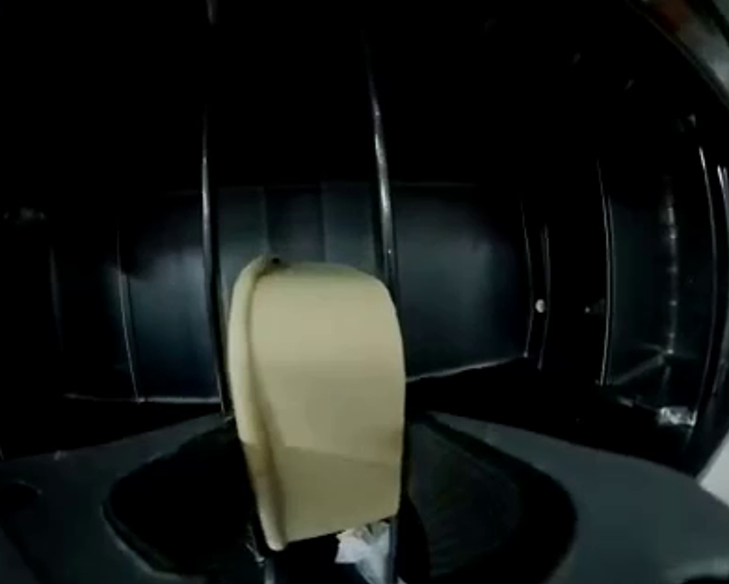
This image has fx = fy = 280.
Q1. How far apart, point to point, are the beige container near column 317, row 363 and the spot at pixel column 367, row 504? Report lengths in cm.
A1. about 5.8 cm

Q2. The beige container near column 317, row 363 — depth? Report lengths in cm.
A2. about 7.9 cm

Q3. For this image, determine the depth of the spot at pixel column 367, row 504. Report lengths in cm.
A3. about 8.7 cm

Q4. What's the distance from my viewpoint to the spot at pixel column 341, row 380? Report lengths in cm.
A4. about 8.1 cm

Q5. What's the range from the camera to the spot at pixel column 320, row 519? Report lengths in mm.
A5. about 82 mm

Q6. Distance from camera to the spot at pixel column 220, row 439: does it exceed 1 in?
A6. yes

